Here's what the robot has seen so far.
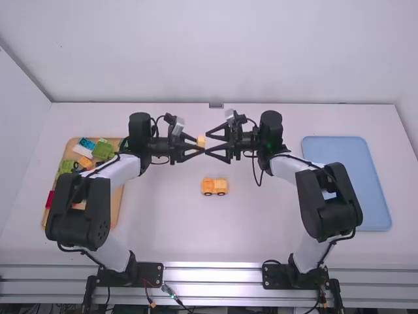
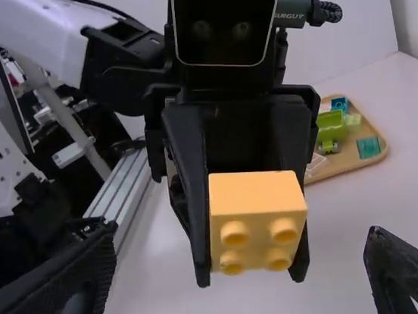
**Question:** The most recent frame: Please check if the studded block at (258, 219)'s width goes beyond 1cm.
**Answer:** Yes.

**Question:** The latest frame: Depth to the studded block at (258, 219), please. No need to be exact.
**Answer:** 10cm.

